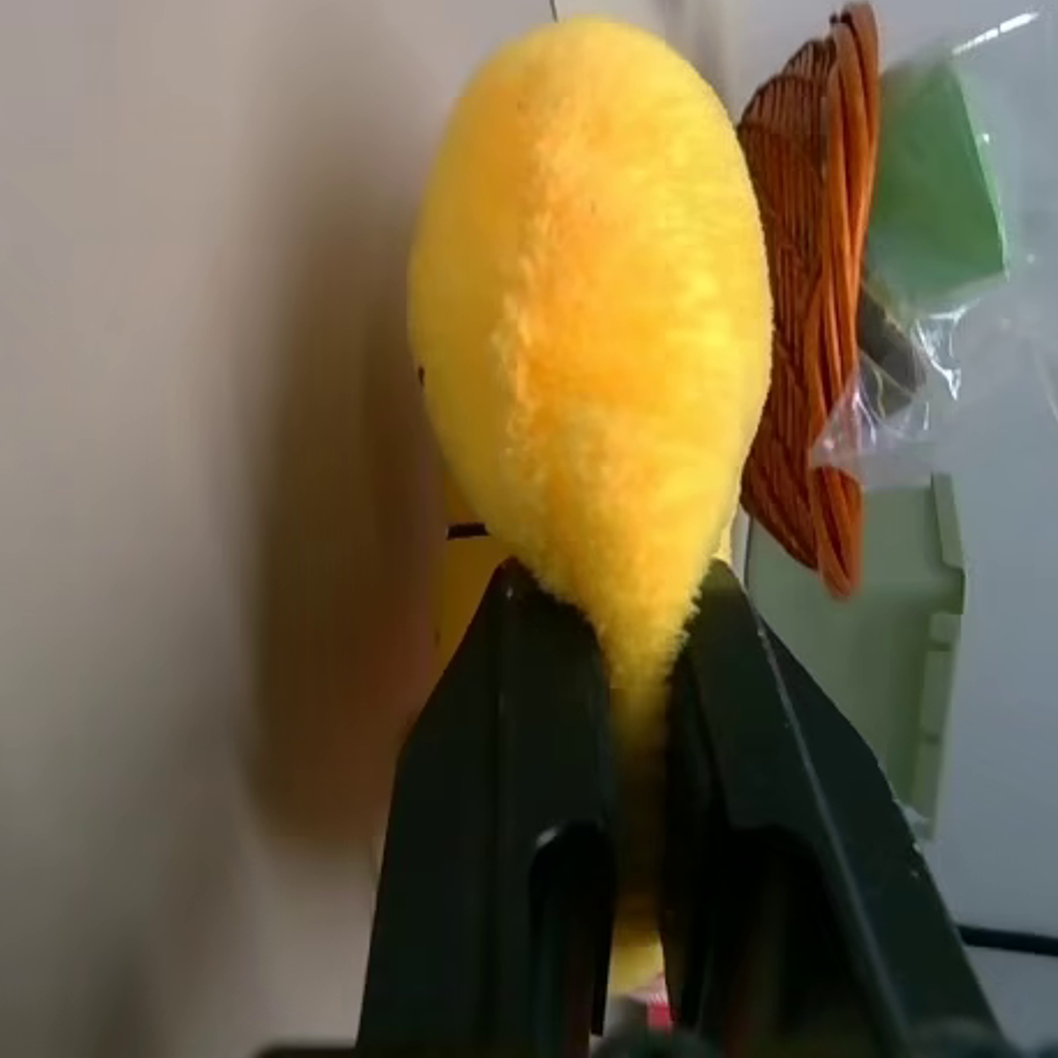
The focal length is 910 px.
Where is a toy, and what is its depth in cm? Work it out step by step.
Pixel: (592, 278)
Edge pixels: (557, 24), (654, 891)
Span in the image = sqrt((654 - 557)**2 + (891 - 24)**2) = 872 px
Actual span ~ 7.4 cm
Distance from the camera = focal length * actual span / span in the image = 910 * 7.4 / 872 = 7.7 cm
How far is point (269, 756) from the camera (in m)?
0.091
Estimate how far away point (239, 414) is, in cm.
8.6
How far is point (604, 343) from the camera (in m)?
0.069
